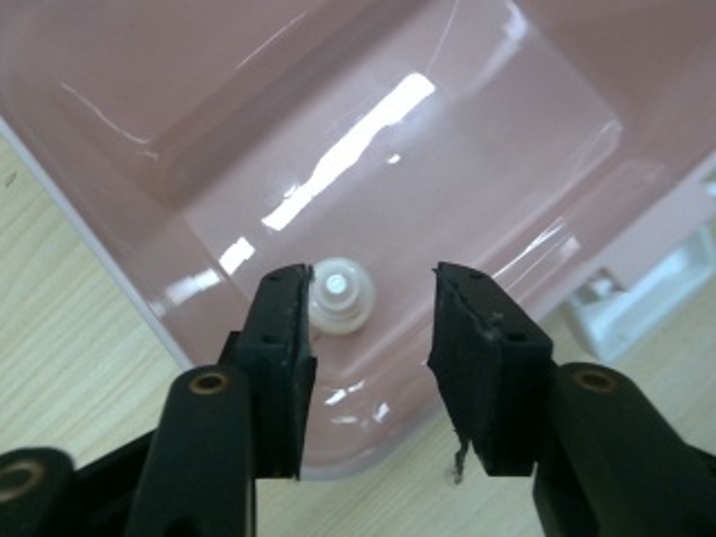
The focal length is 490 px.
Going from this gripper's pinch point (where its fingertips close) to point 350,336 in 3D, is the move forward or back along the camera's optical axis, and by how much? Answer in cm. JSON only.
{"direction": "forward", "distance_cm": 12.8}

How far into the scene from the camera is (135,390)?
236 millimetres

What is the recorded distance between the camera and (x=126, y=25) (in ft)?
0.531

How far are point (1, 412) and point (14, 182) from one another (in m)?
0.119

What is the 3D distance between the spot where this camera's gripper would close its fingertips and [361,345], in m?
0.131

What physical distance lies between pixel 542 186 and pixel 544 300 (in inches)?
6.01

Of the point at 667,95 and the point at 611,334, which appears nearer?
the point at 611,334

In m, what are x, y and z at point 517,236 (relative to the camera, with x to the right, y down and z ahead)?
(0.080, -0.016, 0.249)

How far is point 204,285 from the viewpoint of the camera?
0.206 m

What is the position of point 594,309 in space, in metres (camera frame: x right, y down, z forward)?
(0.066, 0.012, 0.139)

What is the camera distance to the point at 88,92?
16.9 centimetres

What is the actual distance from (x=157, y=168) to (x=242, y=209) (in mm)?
46

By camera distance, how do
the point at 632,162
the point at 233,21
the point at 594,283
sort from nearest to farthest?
the point at 594,283 < the point at 233,21 < the point at 632,162

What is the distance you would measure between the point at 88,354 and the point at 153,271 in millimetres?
130

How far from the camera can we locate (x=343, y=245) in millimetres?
245

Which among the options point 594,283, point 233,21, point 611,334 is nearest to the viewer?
point 594,283

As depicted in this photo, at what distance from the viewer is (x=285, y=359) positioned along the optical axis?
70mm

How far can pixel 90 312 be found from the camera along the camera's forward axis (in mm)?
239

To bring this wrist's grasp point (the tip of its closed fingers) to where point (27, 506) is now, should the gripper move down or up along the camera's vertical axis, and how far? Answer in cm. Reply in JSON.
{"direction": "down", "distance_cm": 1.7}

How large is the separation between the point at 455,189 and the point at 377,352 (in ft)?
0.301

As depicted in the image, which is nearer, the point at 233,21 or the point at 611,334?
the point at 611,334

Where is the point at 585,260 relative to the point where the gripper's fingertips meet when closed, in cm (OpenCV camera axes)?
(5.1, -1.0, 0.6)

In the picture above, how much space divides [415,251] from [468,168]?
0.167 ft

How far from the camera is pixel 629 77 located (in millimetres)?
235

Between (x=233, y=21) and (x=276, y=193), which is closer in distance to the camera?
(x=233, y=21)

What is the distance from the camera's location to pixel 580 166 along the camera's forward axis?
25.4 centimetres

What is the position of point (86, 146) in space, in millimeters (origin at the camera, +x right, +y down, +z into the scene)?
(-98, -44, 169)
